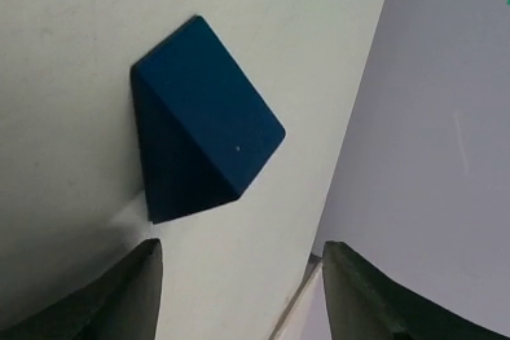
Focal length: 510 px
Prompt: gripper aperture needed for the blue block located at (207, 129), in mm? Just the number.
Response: 35

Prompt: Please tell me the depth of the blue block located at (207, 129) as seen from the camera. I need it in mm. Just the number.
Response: 121

